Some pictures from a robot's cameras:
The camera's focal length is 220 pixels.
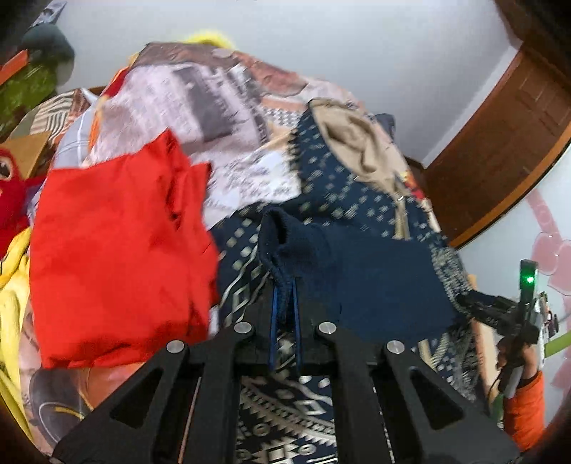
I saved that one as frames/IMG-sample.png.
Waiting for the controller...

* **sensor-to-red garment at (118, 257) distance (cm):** 15.7
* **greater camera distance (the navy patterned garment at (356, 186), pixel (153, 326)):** navy patterned garment at (356, 186)
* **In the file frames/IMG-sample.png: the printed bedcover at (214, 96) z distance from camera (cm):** 30.7
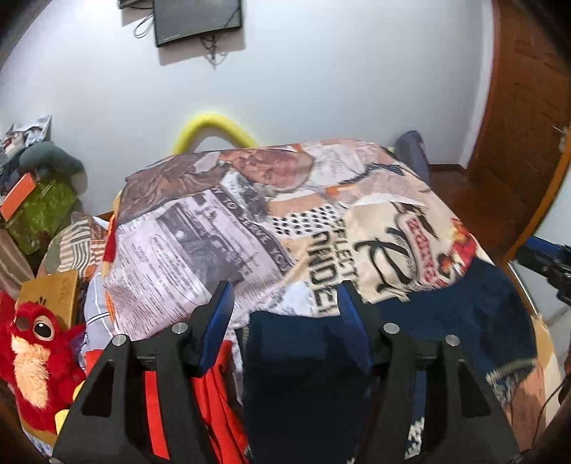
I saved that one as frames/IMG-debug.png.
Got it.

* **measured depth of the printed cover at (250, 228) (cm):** 35.2
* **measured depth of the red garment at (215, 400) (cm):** 16.9
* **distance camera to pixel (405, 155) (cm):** 114.9
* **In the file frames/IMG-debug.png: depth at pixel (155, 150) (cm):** 97.5
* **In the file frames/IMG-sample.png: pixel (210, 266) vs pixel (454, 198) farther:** pixel (454, 198)
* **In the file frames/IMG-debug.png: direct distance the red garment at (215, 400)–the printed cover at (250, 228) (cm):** 25.7
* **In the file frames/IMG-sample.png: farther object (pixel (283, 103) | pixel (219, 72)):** pixel (283, 103)
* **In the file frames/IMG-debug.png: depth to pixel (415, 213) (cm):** 35.7
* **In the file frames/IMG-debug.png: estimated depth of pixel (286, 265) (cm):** 34.5
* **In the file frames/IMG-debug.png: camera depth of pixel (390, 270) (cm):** 30.1
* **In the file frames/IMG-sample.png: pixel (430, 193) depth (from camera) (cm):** 178.5
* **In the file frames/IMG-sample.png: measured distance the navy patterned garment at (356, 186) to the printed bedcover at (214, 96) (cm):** 27.9
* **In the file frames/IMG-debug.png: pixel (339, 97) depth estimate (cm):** 100.8
